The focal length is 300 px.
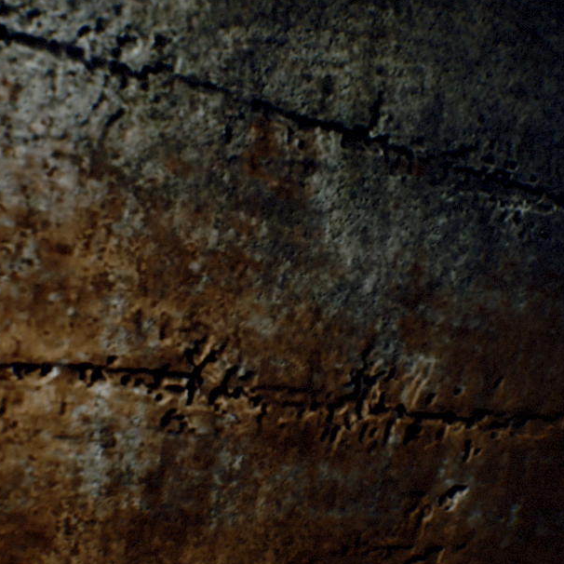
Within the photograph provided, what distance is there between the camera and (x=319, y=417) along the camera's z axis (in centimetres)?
40

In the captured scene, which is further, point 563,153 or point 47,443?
point 563,153

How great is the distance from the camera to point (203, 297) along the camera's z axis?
354 mm

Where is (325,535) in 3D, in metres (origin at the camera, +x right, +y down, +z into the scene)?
(0.06, 0.36, 0.42)

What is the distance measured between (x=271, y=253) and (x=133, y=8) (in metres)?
0.29

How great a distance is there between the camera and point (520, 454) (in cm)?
47

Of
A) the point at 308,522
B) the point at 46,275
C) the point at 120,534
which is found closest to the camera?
the point at 46,275

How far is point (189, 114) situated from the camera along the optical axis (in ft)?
1.09

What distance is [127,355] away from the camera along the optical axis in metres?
0.35

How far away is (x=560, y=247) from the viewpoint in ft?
1.45

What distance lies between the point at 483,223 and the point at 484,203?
0.09 feet

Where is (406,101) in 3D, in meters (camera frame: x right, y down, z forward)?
(0.16, -0.23, 0.37)

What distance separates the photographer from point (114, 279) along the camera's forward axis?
13.2 inches

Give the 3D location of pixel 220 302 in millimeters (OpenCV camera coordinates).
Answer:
(-74, 24, 358)

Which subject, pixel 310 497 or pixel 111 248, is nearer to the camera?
pixel 111 248

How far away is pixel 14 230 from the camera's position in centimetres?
31

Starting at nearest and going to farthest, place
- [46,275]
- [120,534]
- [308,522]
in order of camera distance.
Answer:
[46,275]
[120,534]
[308,522]

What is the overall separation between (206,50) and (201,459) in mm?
479

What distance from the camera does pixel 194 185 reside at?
0.34 meters

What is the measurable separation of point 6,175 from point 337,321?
1.30 feet

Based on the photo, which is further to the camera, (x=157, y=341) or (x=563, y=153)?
(x=563, y=153)

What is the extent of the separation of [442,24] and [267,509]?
665 mm

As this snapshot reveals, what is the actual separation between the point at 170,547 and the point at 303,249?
1.37 ft
